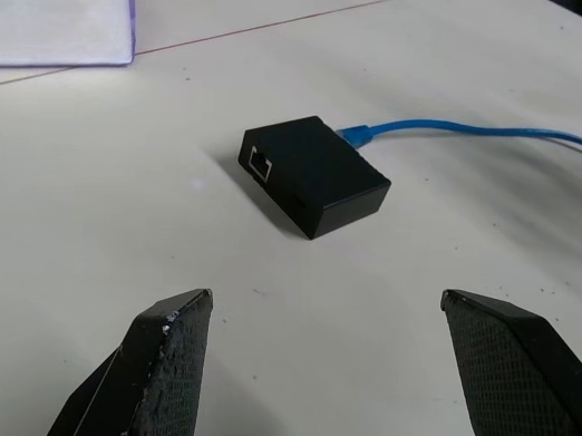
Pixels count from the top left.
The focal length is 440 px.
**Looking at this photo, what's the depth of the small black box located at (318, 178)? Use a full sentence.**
The small black box located at (318, 178) is at a depth of 18.9 cm.

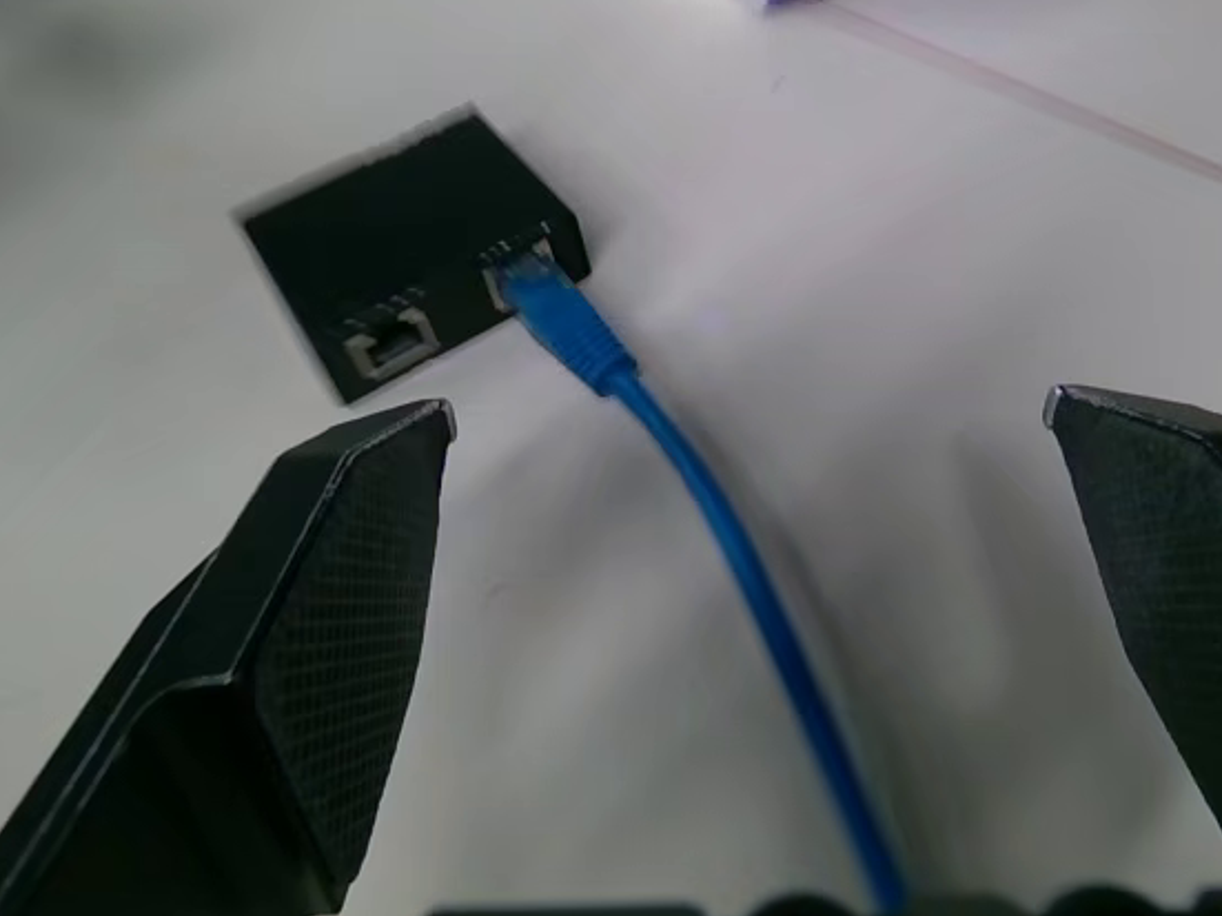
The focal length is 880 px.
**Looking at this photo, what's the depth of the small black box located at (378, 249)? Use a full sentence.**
The small black box located at (378, 249) is at a depth of 15.8 cm.

